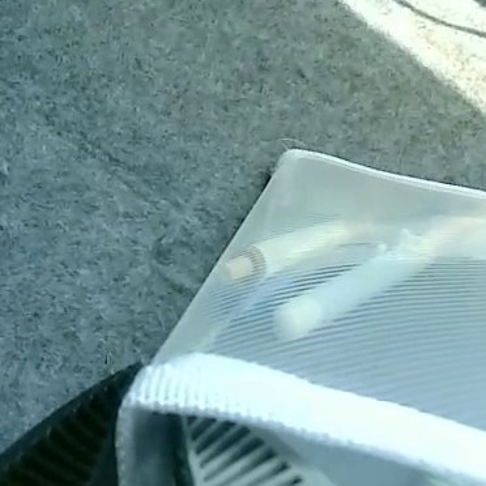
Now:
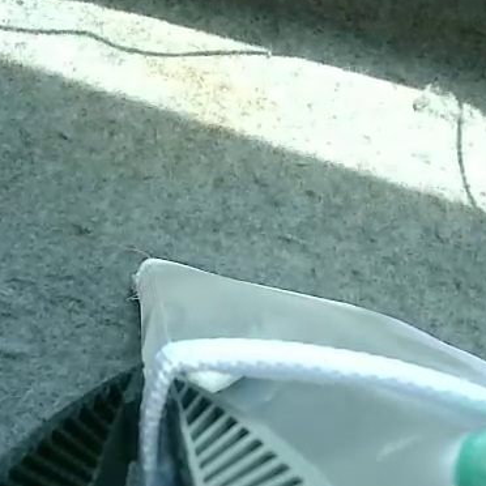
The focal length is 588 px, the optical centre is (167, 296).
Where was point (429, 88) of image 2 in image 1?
out of view
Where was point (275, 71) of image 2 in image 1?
out of view
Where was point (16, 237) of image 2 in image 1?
[219, 165]
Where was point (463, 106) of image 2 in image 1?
out of view
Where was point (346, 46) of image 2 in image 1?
out of view
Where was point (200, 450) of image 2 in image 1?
moved
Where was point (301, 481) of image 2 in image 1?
on the gripper
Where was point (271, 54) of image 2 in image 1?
out of view
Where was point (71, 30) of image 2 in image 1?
out of view
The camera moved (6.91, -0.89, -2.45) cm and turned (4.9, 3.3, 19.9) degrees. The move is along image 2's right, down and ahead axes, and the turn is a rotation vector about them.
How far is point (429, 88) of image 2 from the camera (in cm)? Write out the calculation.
Same point in image 1: out of view, so can't triangulate
Depth by eye ≈ 34.7 cm
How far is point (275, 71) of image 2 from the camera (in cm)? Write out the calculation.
Same point in image 1: out of view, so can't triangulate
Depth by eye ≈ 34.2 cm
